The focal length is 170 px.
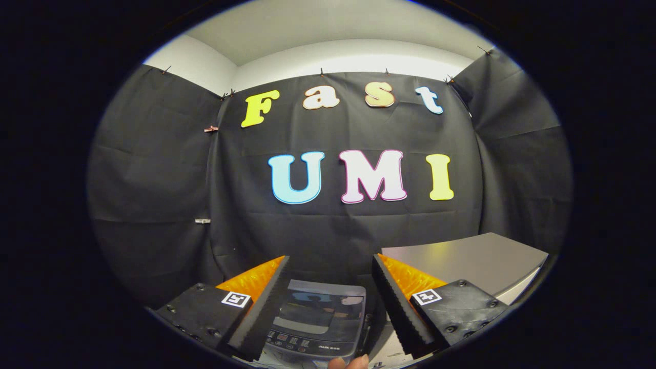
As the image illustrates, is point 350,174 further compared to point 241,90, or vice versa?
point 241,90

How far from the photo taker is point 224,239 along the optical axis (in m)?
0.916

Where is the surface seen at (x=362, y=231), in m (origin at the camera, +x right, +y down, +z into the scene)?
(0.158, 0.238, 0.844)

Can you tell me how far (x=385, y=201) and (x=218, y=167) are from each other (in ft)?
3.577

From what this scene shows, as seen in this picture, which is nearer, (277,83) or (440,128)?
(440,128)

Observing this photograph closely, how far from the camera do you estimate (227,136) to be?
3.167ft

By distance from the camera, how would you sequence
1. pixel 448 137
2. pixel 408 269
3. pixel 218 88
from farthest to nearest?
pixel 218 88 > pixel 448 137 > pixel 408 269

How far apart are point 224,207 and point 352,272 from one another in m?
0.913

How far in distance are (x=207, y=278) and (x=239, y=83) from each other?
1861 millimetres

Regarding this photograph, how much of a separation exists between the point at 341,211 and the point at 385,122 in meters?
0.637

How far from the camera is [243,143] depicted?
0.952 m

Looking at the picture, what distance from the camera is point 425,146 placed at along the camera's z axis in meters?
0.837

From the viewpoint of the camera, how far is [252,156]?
0.936 m

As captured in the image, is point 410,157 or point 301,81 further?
point 301,81

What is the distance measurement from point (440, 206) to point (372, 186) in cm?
42.3

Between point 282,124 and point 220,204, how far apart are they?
72.1 centimetres

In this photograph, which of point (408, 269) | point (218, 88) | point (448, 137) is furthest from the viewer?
point (218, 88)

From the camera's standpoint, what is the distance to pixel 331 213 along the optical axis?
867 mm

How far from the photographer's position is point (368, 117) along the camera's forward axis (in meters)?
0.885

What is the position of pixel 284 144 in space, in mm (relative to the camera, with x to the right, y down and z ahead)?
(-279, -315, 921)

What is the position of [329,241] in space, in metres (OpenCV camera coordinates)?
(-0.011, 0.301, 0.857)

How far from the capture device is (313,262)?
0.855 metres

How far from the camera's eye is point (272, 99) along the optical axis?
96.2 centimetres
